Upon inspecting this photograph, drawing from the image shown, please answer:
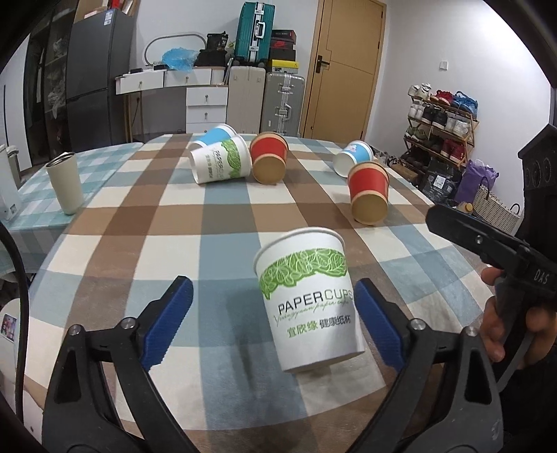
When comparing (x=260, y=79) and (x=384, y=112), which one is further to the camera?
(x=384, y=112)

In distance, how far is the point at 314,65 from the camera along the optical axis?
2.046 m

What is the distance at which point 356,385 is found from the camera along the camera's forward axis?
11.6 cm

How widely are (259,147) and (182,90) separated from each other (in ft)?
6.823

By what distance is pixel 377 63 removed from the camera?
7.039 ft

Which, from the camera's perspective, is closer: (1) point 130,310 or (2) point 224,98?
(1) point 130,310

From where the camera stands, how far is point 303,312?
105 millimetres

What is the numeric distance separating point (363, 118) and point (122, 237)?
3.174 meters

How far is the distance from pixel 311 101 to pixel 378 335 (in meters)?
2.730

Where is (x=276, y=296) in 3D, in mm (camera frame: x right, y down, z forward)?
(1, 44, 118)

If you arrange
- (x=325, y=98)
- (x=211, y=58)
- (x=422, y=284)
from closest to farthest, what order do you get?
(x=422, y=284), (x=211, y=58), (x=325, y=98)

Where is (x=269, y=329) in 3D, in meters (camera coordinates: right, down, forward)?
(-0.003, 0.086, 0.154)

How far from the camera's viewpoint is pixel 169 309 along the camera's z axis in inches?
3.18

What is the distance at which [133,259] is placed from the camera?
0.610ft

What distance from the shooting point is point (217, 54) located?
1388mm

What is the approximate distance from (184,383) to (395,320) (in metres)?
0.136

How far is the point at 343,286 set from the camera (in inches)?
4.53

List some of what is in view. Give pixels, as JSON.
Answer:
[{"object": "beige tumbler", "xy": [65, 183]}]
